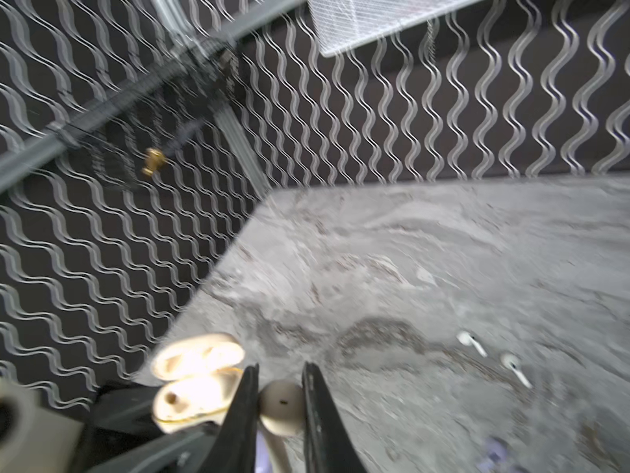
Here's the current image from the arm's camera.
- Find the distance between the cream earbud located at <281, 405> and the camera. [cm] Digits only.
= 8.9
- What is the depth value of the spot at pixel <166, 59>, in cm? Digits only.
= 54.5
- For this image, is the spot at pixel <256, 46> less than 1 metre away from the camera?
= Yes.
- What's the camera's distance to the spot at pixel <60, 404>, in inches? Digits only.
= 17.1
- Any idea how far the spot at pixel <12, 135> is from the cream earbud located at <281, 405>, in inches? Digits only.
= 22.4
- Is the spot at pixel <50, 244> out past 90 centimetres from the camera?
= No.
